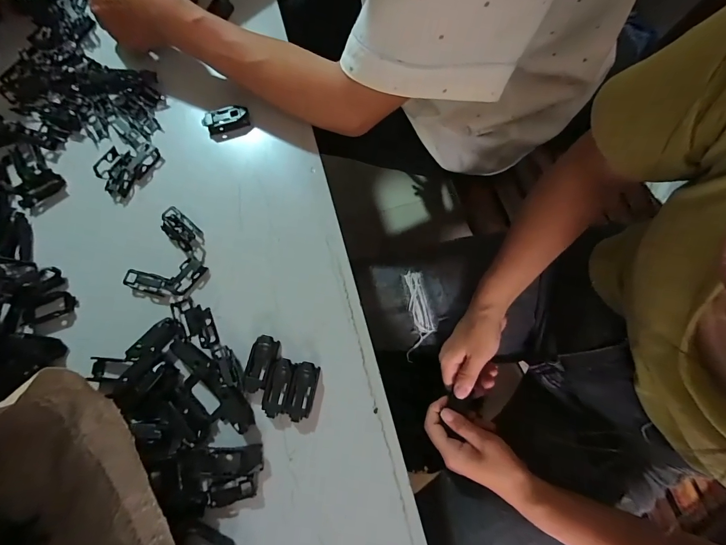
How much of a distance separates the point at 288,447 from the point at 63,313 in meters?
0.257

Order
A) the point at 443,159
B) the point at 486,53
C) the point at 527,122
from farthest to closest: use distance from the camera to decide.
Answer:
the point at 443,159
the point at 527,122
the point at 486,53

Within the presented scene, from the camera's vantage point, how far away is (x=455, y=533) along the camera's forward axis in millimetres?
423

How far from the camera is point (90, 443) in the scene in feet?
0.898

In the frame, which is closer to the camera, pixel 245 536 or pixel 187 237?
pixel 245 536

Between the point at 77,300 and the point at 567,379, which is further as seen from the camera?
the point at 567,379

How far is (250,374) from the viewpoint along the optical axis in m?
0.329

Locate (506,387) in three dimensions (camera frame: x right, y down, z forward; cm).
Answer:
(20.3, 16.2, 50.6)

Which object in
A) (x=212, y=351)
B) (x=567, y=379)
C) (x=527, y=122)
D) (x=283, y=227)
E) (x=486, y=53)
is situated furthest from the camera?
(x=527, y=122)

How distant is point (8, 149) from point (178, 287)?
0.880 feet

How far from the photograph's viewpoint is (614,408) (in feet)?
1.250

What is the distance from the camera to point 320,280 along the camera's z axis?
360 mm

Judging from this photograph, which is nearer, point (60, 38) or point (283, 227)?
point (283, 227)

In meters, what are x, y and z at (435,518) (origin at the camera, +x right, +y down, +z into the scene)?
(0.087, 0.298, 0.436)

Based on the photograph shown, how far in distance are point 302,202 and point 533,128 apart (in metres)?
0.325

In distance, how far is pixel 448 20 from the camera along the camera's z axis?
26.6 cm

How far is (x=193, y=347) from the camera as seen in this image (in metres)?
0.334

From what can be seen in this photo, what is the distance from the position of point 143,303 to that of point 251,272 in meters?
0.110

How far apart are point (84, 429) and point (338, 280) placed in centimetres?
23.4

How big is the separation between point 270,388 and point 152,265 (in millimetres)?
176

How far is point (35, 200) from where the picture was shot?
386mm

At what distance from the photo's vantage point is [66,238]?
0.377 metres

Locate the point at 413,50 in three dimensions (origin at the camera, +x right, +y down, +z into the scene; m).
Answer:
(0.040, -0.179, 0.290)
